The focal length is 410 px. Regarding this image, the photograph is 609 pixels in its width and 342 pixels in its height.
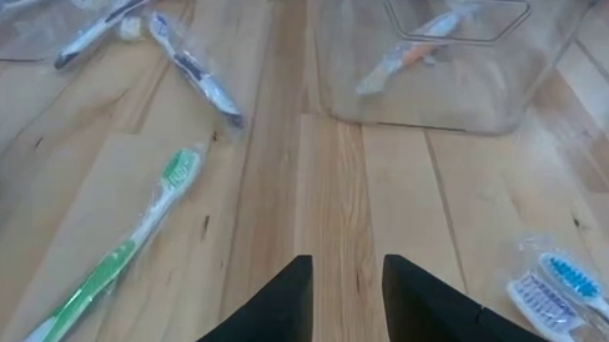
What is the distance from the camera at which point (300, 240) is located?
0.722ft

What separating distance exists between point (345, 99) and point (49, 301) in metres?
0.208

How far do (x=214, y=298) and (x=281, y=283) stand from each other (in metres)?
0.125

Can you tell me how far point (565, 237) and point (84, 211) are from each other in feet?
0.904

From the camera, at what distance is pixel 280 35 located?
1.271 ft

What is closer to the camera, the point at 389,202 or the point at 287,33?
the point at 389,202

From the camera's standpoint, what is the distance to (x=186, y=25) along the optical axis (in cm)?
40.1

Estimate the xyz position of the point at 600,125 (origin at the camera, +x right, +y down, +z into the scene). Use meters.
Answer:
(0.221, -0.034, 0.294)

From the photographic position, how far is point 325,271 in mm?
206

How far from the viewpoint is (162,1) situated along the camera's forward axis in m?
0.438

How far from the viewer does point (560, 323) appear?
17.3 centimetres

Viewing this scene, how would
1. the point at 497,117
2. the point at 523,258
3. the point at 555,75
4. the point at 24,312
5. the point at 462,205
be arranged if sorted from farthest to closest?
the point at 555,75 → the point at 497,117 → the point at 462,205 → the point at 523,258 → the point at 24,312

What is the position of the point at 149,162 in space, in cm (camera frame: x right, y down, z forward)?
(-10.0, -0.5, 26.3)

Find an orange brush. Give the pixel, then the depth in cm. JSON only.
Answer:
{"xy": [416, 49], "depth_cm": 24.4}

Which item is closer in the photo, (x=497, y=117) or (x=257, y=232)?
(x=257, y=232)

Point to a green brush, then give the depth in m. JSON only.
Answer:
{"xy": [115, 261], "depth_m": 0.204}

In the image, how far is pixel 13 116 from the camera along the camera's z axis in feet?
0.977

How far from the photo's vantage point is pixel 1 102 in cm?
30.9

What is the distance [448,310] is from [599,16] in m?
0.490
